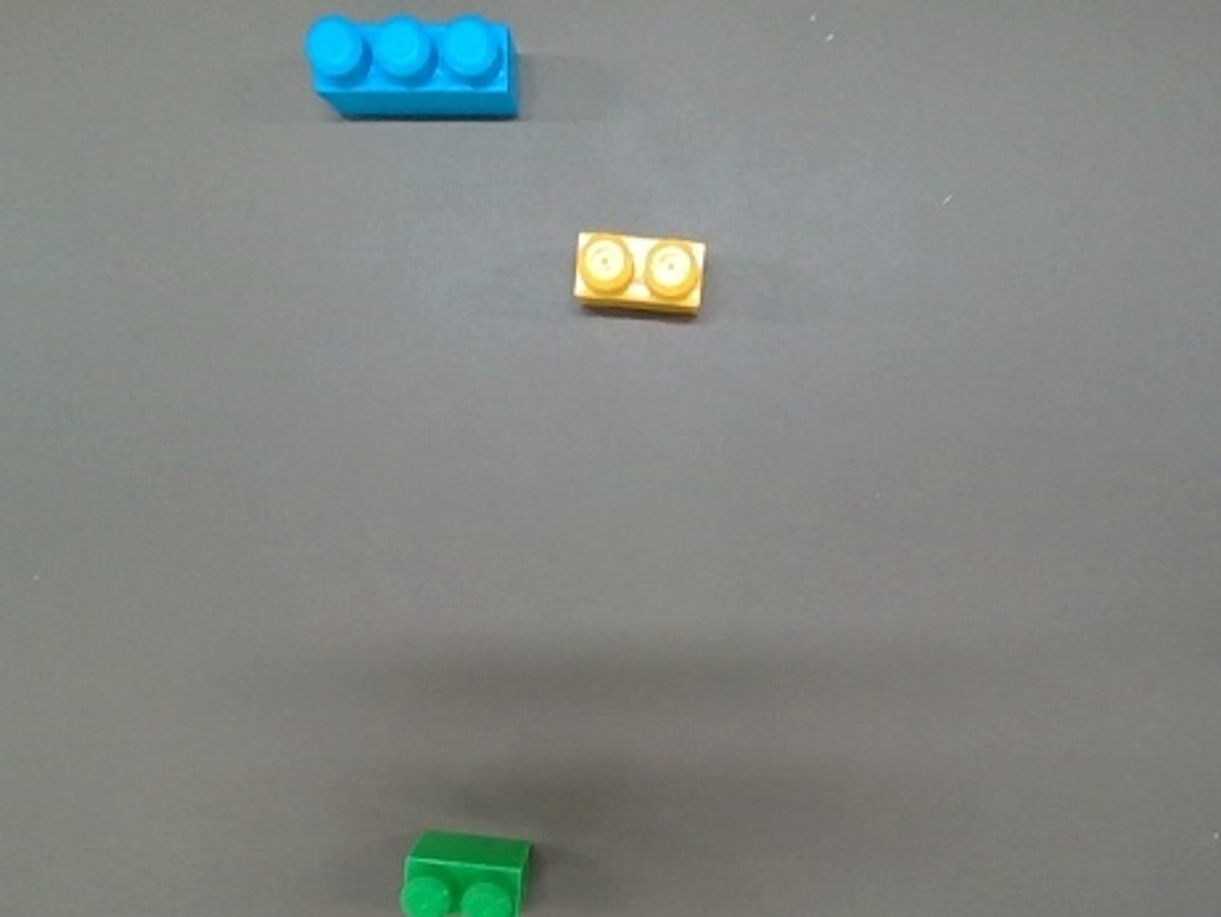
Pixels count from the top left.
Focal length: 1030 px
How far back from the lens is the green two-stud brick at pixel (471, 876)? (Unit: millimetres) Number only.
543
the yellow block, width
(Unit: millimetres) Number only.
33
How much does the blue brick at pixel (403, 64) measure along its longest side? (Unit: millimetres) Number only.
95
